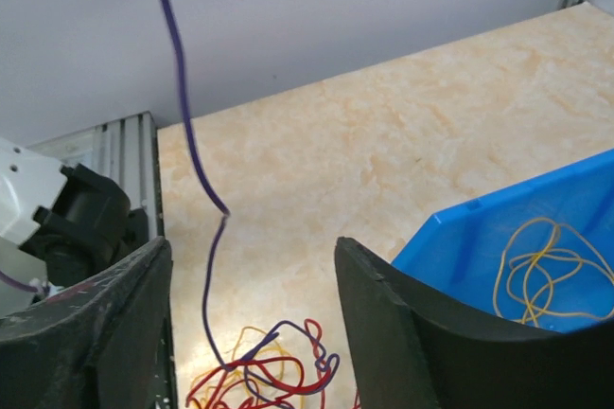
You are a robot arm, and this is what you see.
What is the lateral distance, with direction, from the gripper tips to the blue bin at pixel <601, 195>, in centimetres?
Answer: 29 cm to the right, more or less.
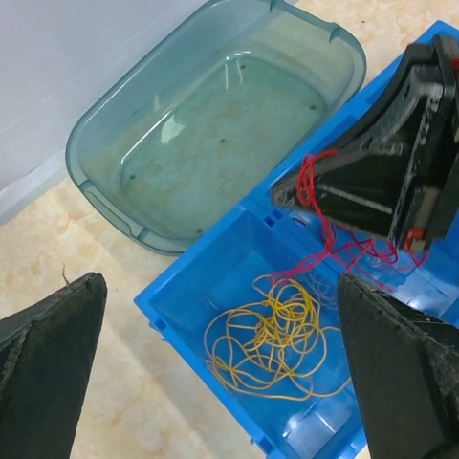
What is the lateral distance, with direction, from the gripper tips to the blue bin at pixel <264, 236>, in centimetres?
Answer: 5 cm to the right, more or less.
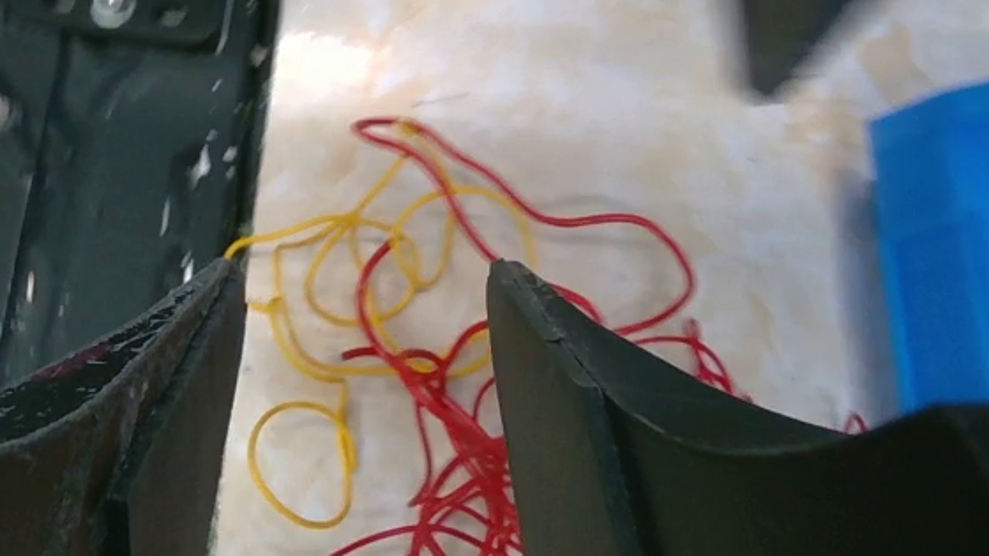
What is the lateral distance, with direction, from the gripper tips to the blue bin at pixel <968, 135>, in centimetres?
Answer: 18 cm to the right, more or less.
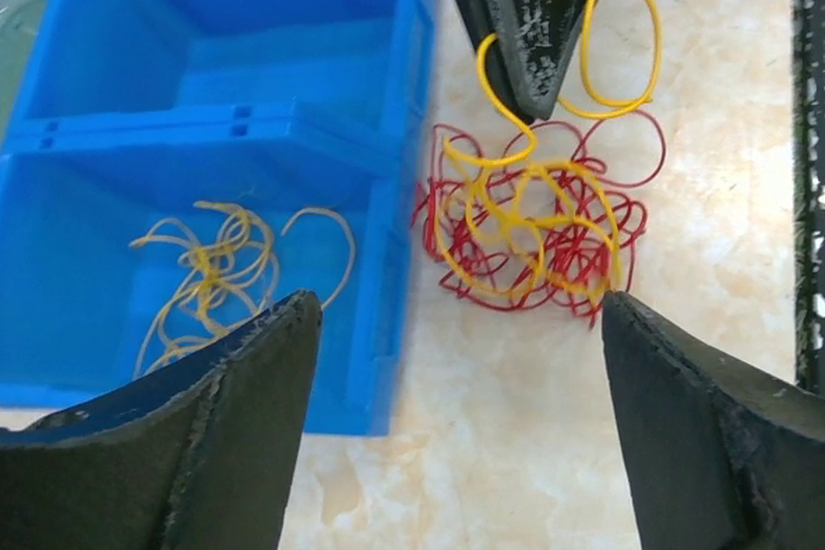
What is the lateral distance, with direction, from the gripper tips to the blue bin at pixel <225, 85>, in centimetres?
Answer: 18 cm to the left, more or less.
